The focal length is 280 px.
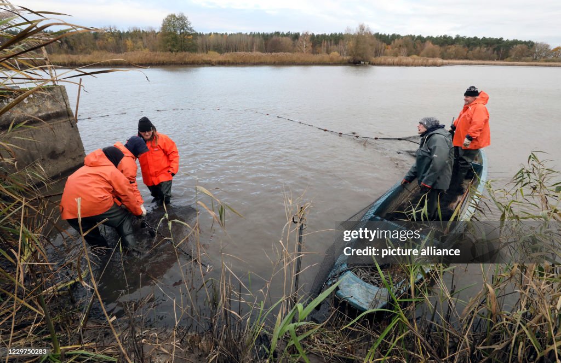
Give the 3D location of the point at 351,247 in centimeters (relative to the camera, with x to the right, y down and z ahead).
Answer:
(102, 94, 401)

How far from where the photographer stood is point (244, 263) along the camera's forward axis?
4402 millimetres

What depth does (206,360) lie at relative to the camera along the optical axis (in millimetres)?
2549

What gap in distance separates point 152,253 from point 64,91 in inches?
186

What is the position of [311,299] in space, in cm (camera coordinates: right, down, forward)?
(38, 144, 343)

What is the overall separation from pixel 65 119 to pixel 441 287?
7888 millimetres

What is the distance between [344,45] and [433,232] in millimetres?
79613

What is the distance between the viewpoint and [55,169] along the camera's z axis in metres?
6.41

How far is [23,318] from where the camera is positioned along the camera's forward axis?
237 centimetres

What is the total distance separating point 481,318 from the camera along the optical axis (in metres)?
2.68

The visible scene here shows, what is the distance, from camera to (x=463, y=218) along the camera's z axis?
12.9 ft

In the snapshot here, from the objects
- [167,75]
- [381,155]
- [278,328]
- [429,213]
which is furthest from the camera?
[167,75]

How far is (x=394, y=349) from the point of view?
101 inches

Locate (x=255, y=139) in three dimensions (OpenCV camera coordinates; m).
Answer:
(-1.00, -1.66, 11.02)

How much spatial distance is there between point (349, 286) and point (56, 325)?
9.67 feet

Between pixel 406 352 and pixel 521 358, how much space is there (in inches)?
30.9

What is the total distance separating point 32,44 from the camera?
274cm

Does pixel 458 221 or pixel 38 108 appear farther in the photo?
pixel 38 108

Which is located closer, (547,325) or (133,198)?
(547,325)

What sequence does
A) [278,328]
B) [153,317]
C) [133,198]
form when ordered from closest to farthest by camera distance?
[278,328], [153,317], [133,198]

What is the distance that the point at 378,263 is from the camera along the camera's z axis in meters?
3.85

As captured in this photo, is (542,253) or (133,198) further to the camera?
(133,198)

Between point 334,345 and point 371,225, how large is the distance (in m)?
2.00
